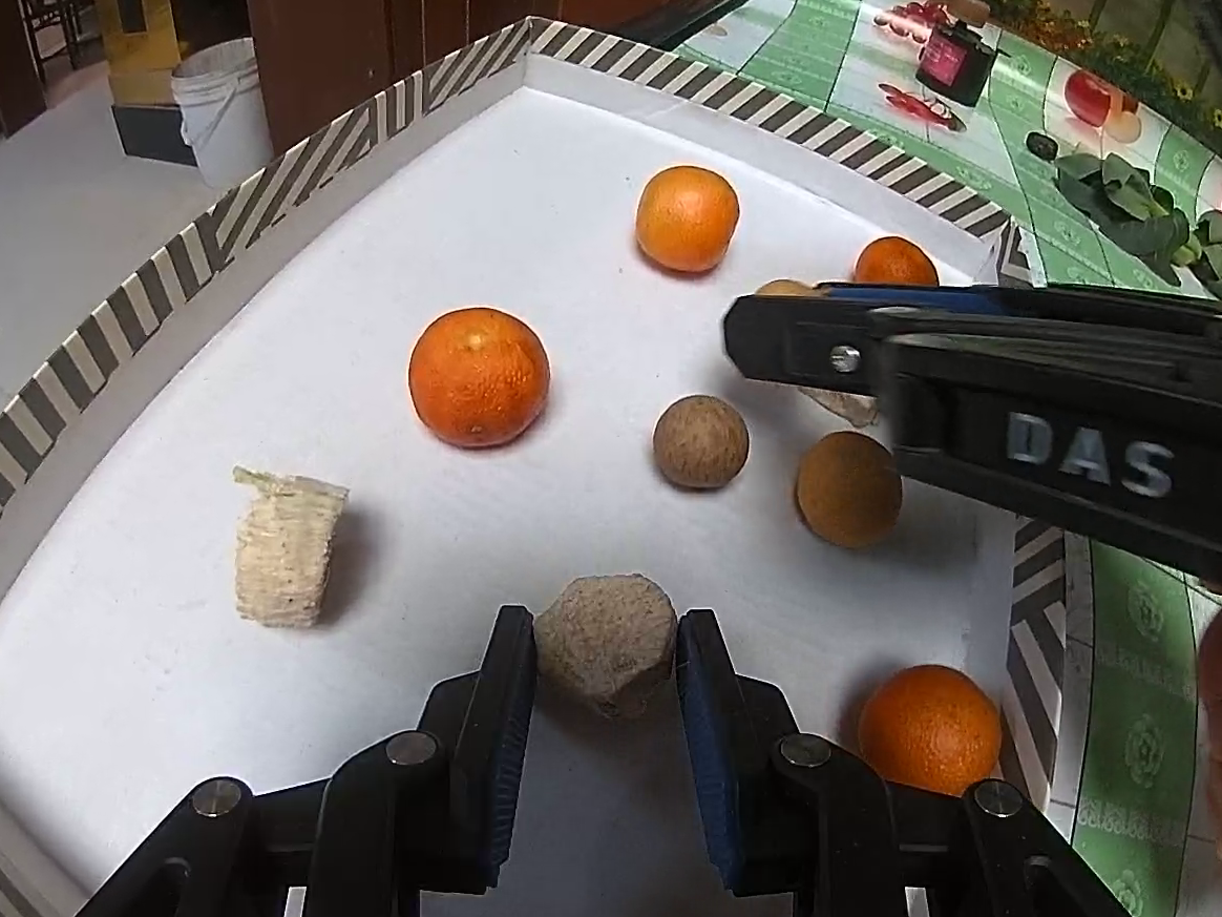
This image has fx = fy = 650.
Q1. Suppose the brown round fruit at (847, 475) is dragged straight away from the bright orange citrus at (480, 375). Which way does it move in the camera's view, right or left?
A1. right

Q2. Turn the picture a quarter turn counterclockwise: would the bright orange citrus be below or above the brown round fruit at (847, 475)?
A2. below

